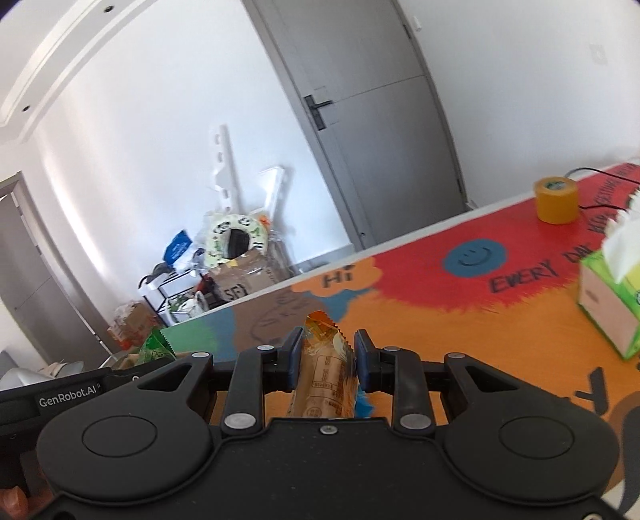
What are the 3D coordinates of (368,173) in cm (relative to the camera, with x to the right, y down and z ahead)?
(24.9, -57.4, 181.5)

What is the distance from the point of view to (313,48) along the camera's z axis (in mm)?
1442

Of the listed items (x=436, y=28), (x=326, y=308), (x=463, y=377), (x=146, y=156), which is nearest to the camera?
(x=463, y=377)

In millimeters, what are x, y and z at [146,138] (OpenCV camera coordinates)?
(-1258, -869, 1652)

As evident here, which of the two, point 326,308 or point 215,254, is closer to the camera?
point 326,308

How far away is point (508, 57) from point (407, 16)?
0.966 metres

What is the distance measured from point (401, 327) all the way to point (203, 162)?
183.5 cm

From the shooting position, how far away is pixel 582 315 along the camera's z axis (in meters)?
0.223

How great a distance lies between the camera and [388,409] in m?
0.249

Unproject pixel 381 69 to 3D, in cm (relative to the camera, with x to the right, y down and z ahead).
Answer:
(32.0, -117.1, 150.6)

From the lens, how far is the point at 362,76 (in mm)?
1529

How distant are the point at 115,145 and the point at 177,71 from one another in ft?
2.384

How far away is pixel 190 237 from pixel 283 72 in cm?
129.8

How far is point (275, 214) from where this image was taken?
1934 mm

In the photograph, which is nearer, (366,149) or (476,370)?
(476,370)

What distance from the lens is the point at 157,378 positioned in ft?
0.239

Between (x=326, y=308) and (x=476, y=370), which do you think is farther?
(x=326, y=308)

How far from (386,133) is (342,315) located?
1598mm

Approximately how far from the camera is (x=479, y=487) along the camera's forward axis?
0.035 m

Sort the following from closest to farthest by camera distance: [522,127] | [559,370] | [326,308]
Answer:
[559,370] < [326,308] < [522,127]

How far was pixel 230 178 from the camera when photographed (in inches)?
68.72

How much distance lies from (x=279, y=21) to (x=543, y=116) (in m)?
1.538

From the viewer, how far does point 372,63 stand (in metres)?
1.486
